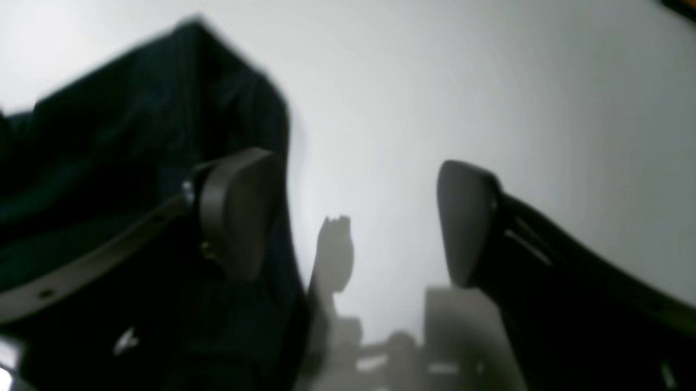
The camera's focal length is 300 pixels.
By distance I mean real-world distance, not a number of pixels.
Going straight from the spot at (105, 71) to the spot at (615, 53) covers 14.2 inches.
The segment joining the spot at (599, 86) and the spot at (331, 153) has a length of 7.7 inches.
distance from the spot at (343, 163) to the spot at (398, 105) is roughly 2.3 inches
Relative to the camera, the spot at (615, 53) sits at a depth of 8.4 inches.
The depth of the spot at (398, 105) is 8.3 inches.
